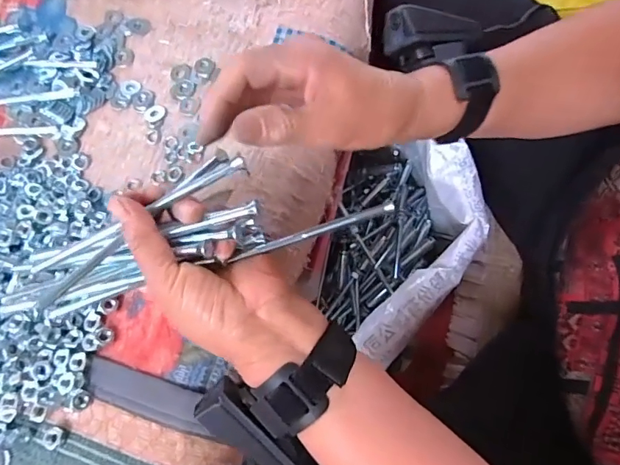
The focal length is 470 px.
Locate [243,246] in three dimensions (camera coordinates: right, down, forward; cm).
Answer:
(-4.4, 0.9, 30.4)

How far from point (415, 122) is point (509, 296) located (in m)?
0.31

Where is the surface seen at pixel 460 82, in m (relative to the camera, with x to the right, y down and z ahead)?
(0.098, -0.098, 0.302)

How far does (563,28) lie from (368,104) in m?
0.17

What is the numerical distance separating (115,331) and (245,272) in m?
0.14

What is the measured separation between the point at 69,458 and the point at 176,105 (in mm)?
289

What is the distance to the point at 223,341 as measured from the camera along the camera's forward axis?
274 mm

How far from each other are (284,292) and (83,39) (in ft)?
1.11

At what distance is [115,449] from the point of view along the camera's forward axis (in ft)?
1.05

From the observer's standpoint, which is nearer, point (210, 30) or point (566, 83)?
point (566, 83)

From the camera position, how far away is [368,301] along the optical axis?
540 mm

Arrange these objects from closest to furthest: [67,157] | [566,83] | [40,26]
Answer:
[566,83]
[67,157]
[40,26]

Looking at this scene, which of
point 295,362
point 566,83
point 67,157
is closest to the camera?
point 295,362

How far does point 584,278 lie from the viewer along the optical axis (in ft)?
1.09

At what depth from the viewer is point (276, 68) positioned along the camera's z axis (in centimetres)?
26.7

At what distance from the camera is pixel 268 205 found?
37.5 cm

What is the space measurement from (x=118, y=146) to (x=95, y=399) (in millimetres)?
211

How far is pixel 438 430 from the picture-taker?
0.29m

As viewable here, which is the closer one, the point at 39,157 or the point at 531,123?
the point at 531,123

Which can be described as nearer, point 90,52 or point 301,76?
point 301,76

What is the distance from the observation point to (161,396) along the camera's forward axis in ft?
1.08

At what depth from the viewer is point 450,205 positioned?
44.5cm

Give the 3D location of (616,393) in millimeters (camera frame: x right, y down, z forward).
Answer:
(186, 98, 282)
